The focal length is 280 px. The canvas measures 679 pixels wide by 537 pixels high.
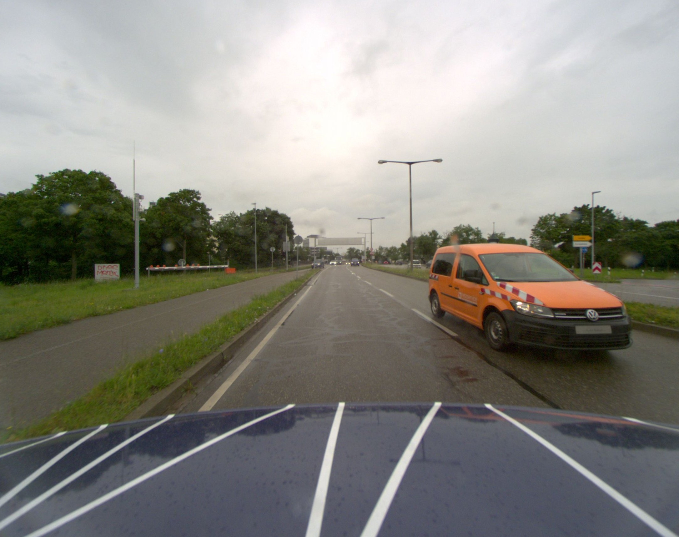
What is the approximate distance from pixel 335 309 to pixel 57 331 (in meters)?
6.82

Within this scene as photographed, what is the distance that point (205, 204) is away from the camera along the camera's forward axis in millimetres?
37774

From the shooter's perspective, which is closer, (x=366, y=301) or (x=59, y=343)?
(x=59, y=343)

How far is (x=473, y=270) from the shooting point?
24.3 ft

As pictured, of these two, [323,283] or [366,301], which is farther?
[323,283]

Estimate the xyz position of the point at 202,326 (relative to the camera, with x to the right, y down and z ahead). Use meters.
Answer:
(-3.25, 1.37, 6.85)

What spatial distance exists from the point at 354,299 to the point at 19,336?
9183 mm

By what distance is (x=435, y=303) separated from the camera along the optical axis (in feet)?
22.9

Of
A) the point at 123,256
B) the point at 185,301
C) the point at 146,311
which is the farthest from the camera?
the point at 123,256

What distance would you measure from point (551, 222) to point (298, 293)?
64745mm

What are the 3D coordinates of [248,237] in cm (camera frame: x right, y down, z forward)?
(-1528, -526, 4843)

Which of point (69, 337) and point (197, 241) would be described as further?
point (197, 241)

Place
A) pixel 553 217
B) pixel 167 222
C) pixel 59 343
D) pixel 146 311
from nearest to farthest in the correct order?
pixel 59 343, pixel 146 311, pixel 167 222, pixel 553 217

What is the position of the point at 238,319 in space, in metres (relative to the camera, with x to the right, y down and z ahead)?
(-2.25, 1.14, 6.46)

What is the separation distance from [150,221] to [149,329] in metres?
34.5

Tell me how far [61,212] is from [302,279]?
2732 centimetres

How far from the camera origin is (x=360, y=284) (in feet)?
60.2

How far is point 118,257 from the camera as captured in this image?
40215 millimetres

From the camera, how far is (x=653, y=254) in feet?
244

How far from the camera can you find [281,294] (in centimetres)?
1199

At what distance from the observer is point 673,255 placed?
77772mm

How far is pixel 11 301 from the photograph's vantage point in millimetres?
13410

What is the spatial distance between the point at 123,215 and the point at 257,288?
87.1 ft
